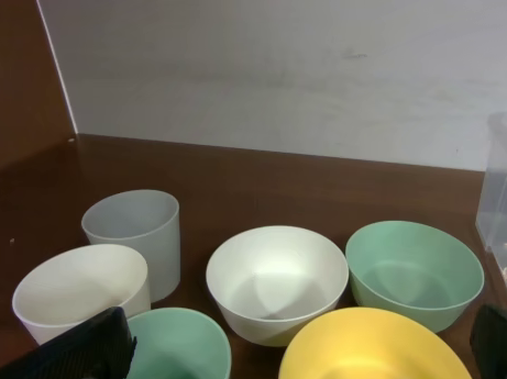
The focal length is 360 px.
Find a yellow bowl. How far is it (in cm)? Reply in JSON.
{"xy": [362, 352], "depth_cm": 26.6}
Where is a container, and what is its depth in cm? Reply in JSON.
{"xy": [276, 268], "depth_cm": 35.6}
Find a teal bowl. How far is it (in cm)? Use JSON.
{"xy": [418, 278], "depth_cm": 36.1}
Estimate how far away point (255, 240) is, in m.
0.344
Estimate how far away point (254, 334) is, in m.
0.268
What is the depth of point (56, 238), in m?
0.402
